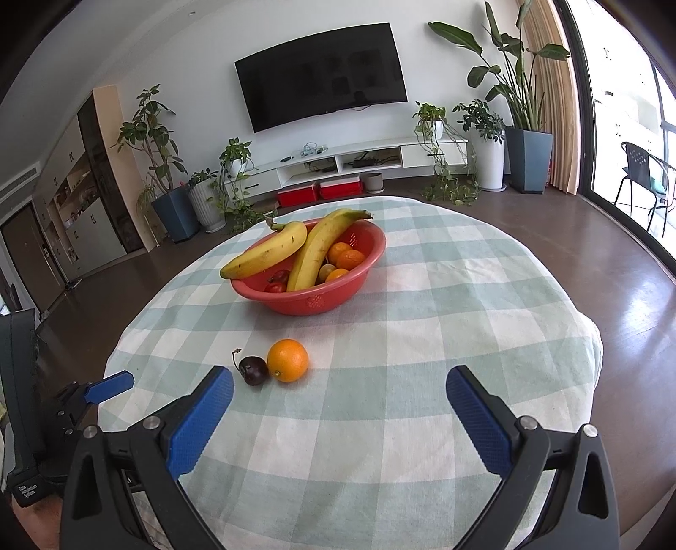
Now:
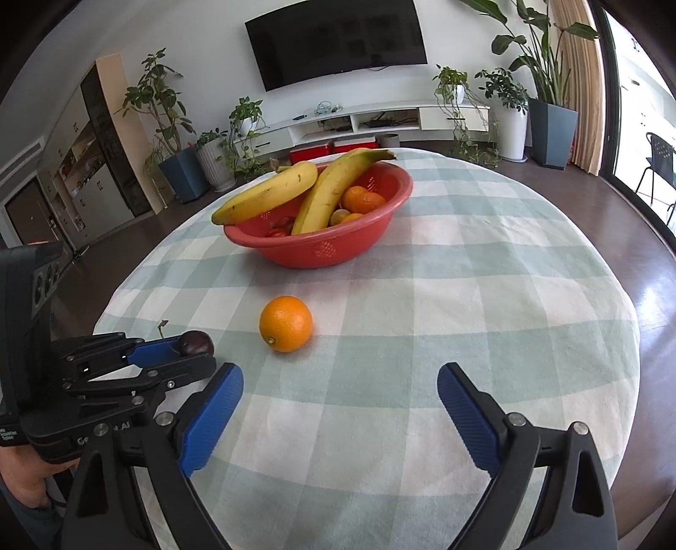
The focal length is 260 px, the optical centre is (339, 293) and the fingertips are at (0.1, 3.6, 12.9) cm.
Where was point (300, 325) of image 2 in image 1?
[299, 362]
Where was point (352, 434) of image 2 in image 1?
[342, 441]
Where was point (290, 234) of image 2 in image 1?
[287, 288]
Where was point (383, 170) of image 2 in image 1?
[362, 228]
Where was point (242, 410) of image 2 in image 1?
[255, 428]
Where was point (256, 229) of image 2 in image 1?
[258, 283]
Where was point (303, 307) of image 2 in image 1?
[301, 348]
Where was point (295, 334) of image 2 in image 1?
[296, 368]
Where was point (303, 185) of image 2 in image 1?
[296, 245]
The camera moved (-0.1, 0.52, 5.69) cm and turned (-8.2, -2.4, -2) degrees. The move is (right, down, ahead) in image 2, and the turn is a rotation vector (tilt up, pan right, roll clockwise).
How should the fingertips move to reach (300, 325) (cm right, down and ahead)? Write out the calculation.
Match in image 1: (299, 362)
Lens distortion: small
Corrected for the turn = (299, 362) rotated by (8.2, 2.4, 2) degrees = (309, 322)
Disparity in x = 309 - 300 = 9 px, too small to triangulate
Depth by eye: about 17.2 cm
Right of the camera = (x - centre x) * depth / focal length = (300 - 339) * 17.2 / 260 = -2.6 cm
Down from the camera = (y - centre y) * depth / focal length = (325 - 293) * 17.2 / 260 = 2.1 cm
From the fingertips = (right, down, depth) - fingertips = (-2.6, 2.1, 17.2) - (0.1, 3.6, 12.9) = (-2.7, -1.5, 4.3) cm
Is that point where the fingertips would close? no
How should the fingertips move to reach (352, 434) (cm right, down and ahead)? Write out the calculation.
Match in image 1: (342, 441)
Lens distortion: too large to triangulate
Depth by eye: about 13.7 cm
Right of the camera: about 0.8 cm
Down from the camera: about 8.3 cm
From the fingertips = (right, down, depth) - fingertips = (0.8, 8.3, 13.7) - (0.1, 3.6, 12.9) = (0.7, 4.7, 0.8) cm
Is that point where the fingertips would close? no
